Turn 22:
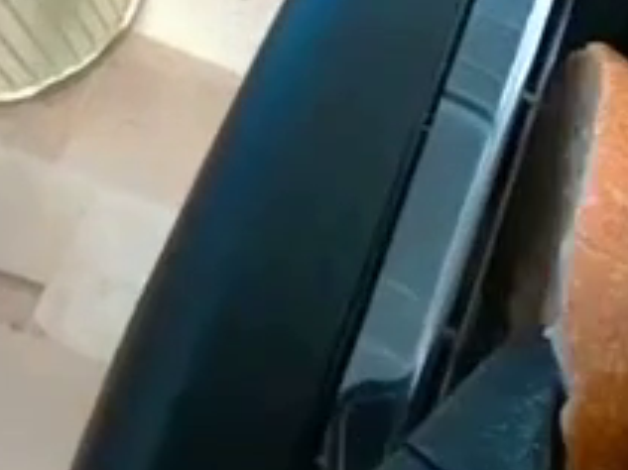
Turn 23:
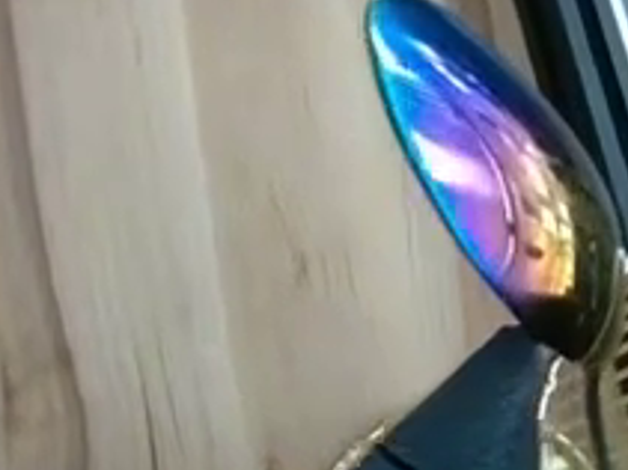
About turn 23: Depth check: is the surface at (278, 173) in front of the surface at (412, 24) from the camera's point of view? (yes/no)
No
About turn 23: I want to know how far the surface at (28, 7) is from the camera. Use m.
0.238 m
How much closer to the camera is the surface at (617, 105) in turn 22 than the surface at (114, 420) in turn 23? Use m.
0.098 m
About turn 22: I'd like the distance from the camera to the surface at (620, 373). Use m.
0.094 m
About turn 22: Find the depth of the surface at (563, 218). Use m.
0.102 m
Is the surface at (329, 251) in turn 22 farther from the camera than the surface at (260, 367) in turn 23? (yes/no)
No
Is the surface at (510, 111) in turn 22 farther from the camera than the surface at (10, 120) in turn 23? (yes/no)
No
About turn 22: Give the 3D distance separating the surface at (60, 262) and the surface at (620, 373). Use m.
0.206 m
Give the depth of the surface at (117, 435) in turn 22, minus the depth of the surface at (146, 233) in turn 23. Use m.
-0.120 m
